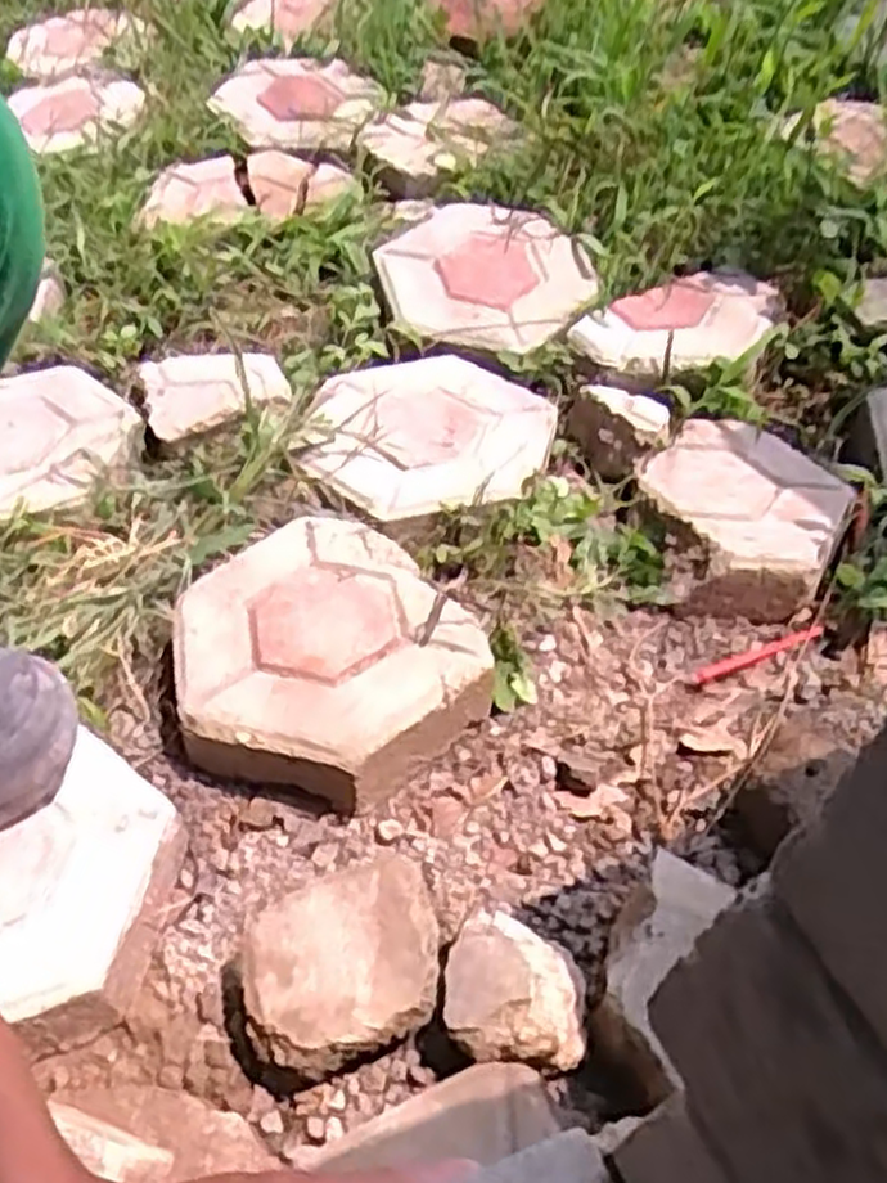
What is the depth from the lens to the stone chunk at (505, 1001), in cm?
51.7
